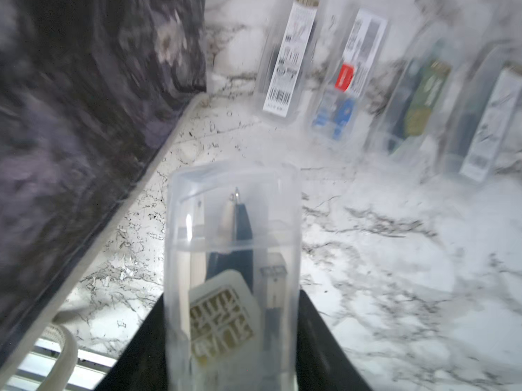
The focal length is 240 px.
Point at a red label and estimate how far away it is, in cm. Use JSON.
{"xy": [344, 80], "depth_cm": 25.2}
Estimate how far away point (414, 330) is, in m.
0.258
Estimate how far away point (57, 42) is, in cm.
9.2
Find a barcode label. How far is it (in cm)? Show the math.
Pixel: (370, 26)
Edges: (345, 47), (374, 58)
Span in the image = √((374 - 345)² + (58 - 47)²) = 31 px
True span ≈ 3.4 cm
Depth = focal length · true span / span in the image = 240 · 3.4 / 31 = 26.3 cm
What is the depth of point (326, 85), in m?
0.252
